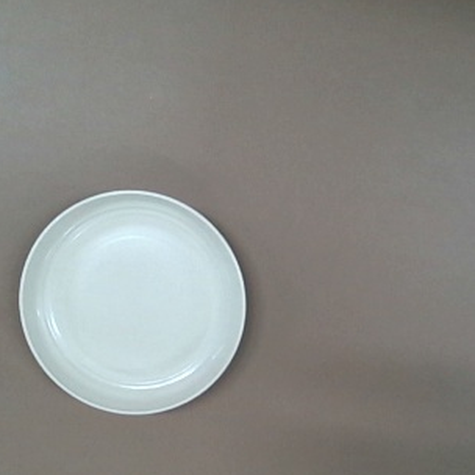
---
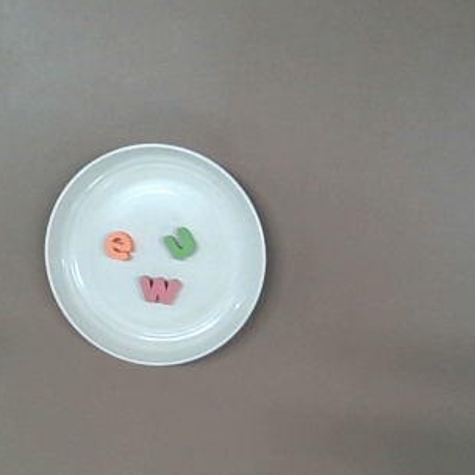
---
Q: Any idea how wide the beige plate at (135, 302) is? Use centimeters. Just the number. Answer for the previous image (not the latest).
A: 19.8
